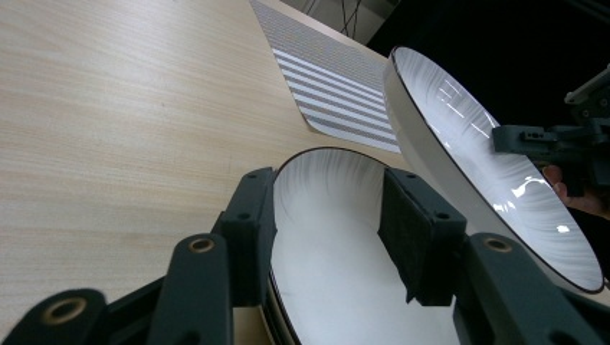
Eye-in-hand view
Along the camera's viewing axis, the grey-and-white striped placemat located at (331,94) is 0.384 m out.
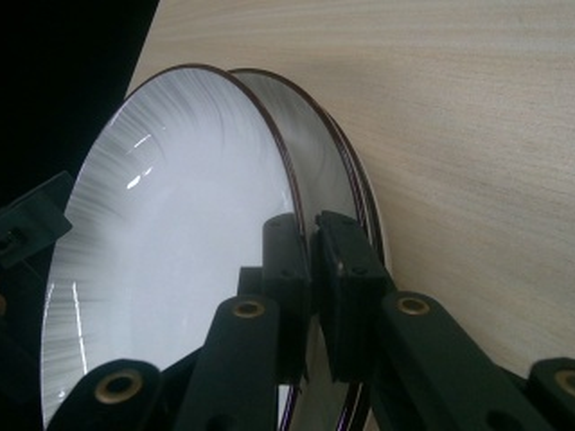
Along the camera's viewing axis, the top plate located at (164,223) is 0.210 m out.
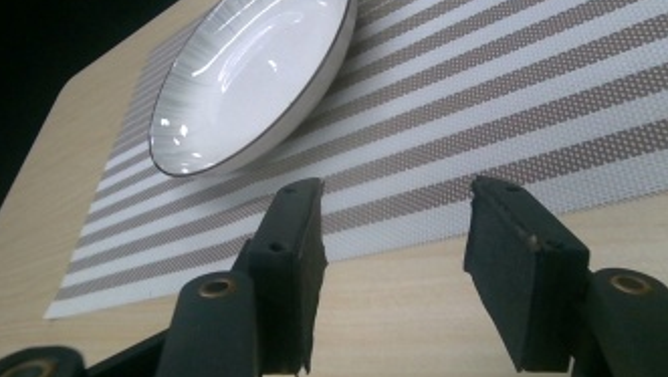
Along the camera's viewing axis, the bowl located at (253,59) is 0.332 m out.
